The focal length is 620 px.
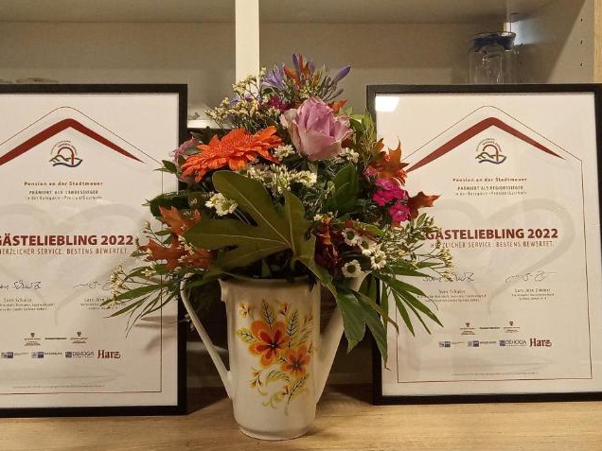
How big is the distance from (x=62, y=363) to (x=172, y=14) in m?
0.65

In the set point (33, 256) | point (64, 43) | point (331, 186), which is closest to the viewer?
point (331, 186)

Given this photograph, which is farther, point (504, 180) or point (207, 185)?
point (504, 180)

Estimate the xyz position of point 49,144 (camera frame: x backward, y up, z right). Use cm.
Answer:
(-93, 13, -39)

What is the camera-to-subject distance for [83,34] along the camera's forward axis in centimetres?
118

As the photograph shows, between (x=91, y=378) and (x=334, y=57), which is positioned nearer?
(x=91, y=378)

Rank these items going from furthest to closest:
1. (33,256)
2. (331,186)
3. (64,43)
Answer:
(64,43), (33,256), (331,186)

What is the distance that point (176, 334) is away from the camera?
924 mm

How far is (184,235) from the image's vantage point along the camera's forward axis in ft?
2.40

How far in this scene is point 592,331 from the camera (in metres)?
0.97

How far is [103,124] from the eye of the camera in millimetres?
939

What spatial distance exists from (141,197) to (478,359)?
22.5 inches

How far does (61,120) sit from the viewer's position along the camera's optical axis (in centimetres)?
94

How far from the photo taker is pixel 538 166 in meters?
0.99

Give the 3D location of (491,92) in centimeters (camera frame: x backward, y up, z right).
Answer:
(-99, 22, 31)

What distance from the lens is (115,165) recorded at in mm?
936

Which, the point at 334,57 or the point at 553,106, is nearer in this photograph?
the point at 553,106

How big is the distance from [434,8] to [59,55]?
73 cm

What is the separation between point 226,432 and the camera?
86cm

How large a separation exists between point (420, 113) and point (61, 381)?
2.24 feet

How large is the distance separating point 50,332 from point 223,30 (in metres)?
0.66

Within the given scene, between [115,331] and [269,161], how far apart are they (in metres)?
0.37

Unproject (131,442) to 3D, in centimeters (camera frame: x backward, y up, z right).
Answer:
(-83, -29, -23)
